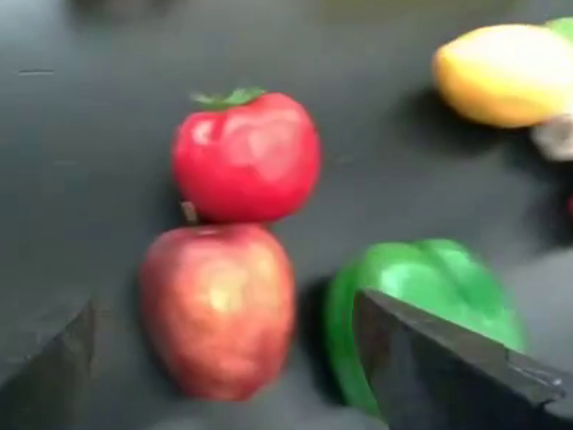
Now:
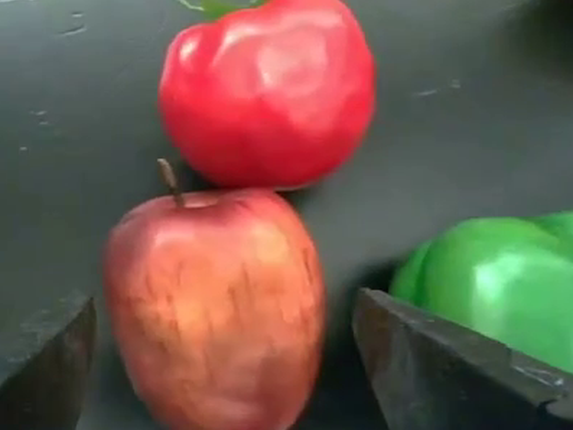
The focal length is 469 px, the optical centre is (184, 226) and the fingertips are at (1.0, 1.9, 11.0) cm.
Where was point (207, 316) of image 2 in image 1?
[227, 304]
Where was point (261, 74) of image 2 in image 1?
[252, 150]
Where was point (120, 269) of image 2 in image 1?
[166, 271]
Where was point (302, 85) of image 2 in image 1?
[277, 158]
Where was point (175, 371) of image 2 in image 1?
[206, 341]
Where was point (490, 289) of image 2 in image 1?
[391, 285]
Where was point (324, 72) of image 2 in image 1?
[290, 151]
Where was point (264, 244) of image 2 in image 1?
[262, 258]
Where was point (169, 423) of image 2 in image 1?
[194, 379]
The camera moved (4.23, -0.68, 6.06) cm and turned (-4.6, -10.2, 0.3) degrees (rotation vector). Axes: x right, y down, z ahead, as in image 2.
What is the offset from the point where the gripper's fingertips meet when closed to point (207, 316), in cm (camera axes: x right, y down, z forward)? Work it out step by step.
Match in image 1: (227, 304)
Lens distortion: small
With the camera's turn undone = (227, 304) rotated by (4.6, 10.2, -0.3) degrees = (313, 267)
Shift in x = 313 - 207 = 106 px
Pixels from centre = 313 - 184 = 129 px
Depth = (focal length * move right - pixels from centre * move ahead) / shift = (469 * 4.23 - 129 * 6.06) / 106 = (1983.87 - 781.74) / 106 = 1202.13 / 106 = 11.3 cm
Right of the camera = (x - centre x) * depth / focal length = (207 - 184) * 11.3 / 469 = 0.6 cm
Down from the camera = (y - centre y) * depth / focal length = (316 - 226) * 11.3 / 469 = 2.2 cm
Offset = (right, down, depth) - fingertips = (0.6, 2.2, 11.3) - (1.0, 1.9, 11.0) = (-0.4, 0.3, 0.3) cm
Between the fingers? yes
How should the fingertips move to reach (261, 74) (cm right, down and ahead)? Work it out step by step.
Match in image 1: (252, 150)
Lens distortion: small
With the camera's turn undone = (252, 150) rotated by (4.6, 10.2, -0.3) degrees = (342, 106)
Shift in x = 342 - 261 = 81 px
Pixels from centre = 342 - 184 = 158 px
Depth = (focal length * move right - pixels from centre * move ahead) / shift = (469 * 4.23 - 158 * 6.06) / 81 = (1983.87 - 957.48) / 81 = 1026.39 / 81 = 12.7 cm
Right of the camera = (x - centre x) * depth / focal length = (261 - 184) * 12.7 / 469 = 2.1 cm
Down from the camera = (y - centre y) * depth / focal length = (74 - 226) * 12.7 / 469 = -4.1 cm
Offset = (right, down, depth) - fingertips = (2.1, -4.1, 12.7) - (1.0, 1.9, 11.0) = (1.1, -6.0, 1.7) cm
Between the fingers? no
